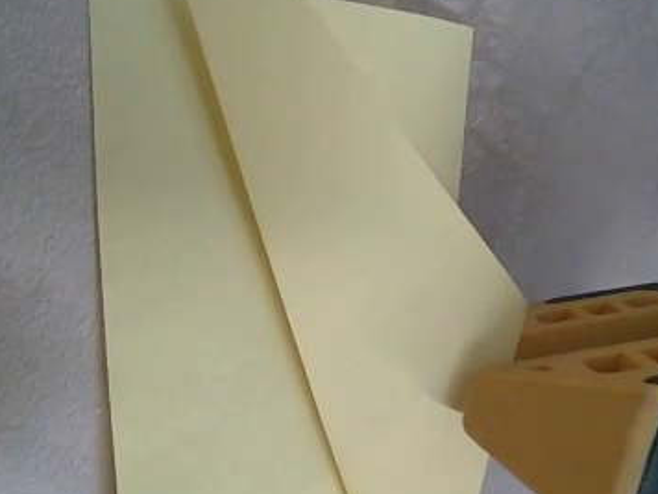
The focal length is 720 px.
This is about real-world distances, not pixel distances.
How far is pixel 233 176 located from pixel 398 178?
0.036 metres

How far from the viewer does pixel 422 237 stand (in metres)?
0.152

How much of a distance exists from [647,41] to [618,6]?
3.2 centimetres

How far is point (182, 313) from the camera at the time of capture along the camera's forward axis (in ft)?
0.415

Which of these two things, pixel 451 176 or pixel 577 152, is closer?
pixel 451 176

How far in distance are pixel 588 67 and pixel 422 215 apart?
0.374ft

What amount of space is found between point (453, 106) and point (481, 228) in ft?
0.121

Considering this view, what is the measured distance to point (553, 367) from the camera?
0.491ft

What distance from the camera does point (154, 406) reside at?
0.125 metres

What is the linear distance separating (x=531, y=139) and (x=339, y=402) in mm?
101

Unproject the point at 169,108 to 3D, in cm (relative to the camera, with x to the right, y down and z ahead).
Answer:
(-2.6, -2.2, 11.8)

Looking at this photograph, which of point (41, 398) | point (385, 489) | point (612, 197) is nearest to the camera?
point (41, 398)

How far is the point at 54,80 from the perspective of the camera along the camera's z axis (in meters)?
0.104

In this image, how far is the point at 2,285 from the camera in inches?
4.04

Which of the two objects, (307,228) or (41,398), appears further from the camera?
(307,228)

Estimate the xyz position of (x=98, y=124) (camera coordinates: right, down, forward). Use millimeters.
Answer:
(-35, -18, 110)

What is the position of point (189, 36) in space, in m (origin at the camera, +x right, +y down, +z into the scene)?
(-0.023, -0.034, 0.119)

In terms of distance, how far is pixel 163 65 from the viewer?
0.116 meters

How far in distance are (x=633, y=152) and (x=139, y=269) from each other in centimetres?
21.3

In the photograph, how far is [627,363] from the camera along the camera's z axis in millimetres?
148

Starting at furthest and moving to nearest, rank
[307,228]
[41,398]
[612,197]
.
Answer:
1. [612,197]
2. [307,228]
3. [41,398]

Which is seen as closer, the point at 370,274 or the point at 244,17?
the point at 244,17

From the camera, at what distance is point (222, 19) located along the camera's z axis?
0.123 m
